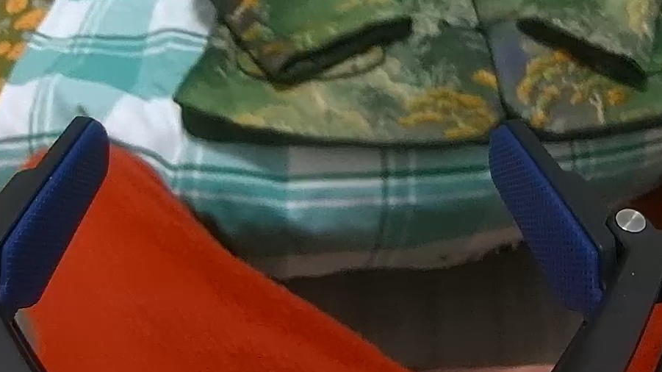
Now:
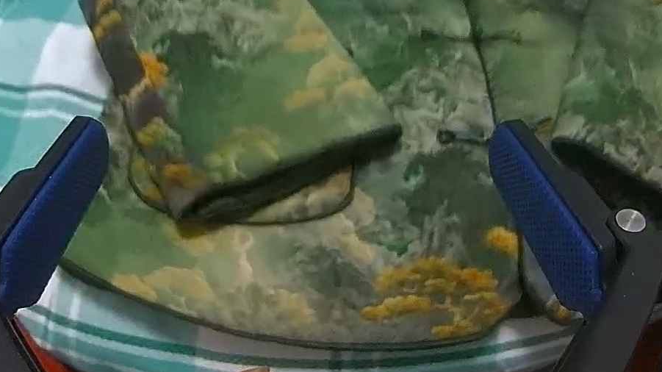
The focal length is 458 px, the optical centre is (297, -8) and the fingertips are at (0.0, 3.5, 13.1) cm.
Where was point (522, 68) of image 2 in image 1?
out of view
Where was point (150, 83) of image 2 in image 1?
[247, 5]
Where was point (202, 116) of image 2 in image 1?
[284, 18]
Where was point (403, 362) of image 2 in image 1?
[430, 172]
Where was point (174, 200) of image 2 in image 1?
[272, 64]
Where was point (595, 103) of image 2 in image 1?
out of view
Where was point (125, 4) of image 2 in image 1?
out of view
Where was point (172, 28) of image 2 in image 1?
out of view
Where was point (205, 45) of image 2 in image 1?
out of view
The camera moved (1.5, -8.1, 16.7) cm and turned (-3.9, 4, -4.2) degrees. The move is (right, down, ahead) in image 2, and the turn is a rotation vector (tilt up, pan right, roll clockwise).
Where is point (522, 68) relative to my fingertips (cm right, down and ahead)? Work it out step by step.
In image 1: out of view, so can't triangulate
Estimated depth ≈ 31.2 cm
Right of the camera ≈ 16.9 cm
Down from the camera ≈ 5.7 cm
Offset = (right, down, depth) - fingertips = (16.9, 5.7, 31.2) - (0.0, 3.5, 13.1) = (16.9, 2.2, 18.1) cm
If I closed now, would that point be between the fingertips? no
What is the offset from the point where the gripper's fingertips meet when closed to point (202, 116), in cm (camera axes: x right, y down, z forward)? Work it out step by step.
In image 1: (284, 18)
Lens distortion: small
Without the rotation = (284, 18) rotated by (3.9, -4, 4.2) degrees = (251, -15)
Parallax in y = -15 - 116 = -131 px
Pixels from centre = -15 - (-8) = -7 px
Depth = (focal length · move down - pixels from centre · move ahead) / parallax = (458 · (-8.1) - (-7) · 16.7) / (-131) = (-3709.8 - (-116.9)) / (-131) = -3592.9 / (-131) = 27.4 cm
Right of the camera ≈ -5.9 cm
Down from the camera ≈ 7.7 cm
Offset = (right, down, depth) - fingertips = (-5.9, 7.7, 27.4) - (0.0, 3.5, 13.1) = (-5.9, 4.2, 14.3) cm
If I closed now, would that point be between the fingertips? no
